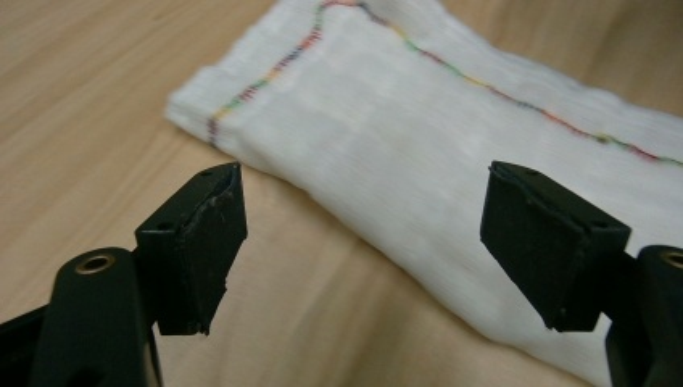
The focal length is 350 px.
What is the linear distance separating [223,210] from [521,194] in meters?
0.071

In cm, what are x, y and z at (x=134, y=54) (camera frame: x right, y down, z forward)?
(-12.2, -8.3, 20.5)

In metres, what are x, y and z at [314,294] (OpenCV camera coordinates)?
(-0.010, 0.039, 0.137)

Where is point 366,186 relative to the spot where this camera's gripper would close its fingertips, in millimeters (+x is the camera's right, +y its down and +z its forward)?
(0, -5, 33)

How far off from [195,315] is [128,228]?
102mm

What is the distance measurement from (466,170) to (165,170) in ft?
0.456

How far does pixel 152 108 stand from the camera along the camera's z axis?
18.5 centimetres

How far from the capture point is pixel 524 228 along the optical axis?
0.079m

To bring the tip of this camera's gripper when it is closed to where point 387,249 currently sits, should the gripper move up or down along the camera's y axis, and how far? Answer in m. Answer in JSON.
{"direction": "down", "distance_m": 0.020}

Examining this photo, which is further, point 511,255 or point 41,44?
point 41,44

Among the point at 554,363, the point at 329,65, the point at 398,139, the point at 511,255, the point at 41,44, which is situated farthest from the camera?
the point at 41,44

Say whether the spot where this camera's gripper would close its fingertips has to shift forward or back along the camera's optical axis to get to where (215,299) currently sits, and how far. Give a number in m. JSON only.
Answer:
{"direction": "back", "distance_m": 0.031}

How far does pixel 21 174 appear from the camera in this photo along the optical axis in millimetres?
168

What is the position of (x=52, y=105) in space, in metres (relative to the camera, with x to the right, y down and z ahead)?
(-0.157, -0.048, 0.188)

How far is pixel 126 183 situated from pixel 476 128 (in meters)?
0.166

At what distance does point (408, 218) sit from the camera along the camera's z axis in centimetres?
13.6

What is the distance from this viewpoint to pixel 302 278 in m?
0.140

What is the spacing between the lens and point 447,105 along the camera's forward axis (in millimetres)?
169

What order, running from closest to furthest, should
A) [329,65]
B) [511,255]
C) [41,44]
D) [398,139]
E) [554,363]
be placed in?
[511,255] < [554,363] < [398,139] < [329,65] < [41,44]

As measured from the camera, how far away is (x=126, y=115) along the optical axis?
18.3 cm

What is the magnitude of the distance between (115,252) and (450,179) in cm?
12.1

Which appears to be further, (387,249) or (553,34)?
(553,34)

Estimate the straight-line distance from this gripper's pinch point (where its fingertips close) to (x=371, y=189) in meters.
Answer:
0.032

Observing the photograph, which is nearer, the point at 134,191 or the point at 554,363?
the point at 554,363

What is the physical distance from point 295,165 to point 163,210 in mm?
80

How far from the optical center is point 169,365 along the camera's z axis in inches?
4.98

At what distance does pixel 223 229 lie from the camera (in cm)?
8.6
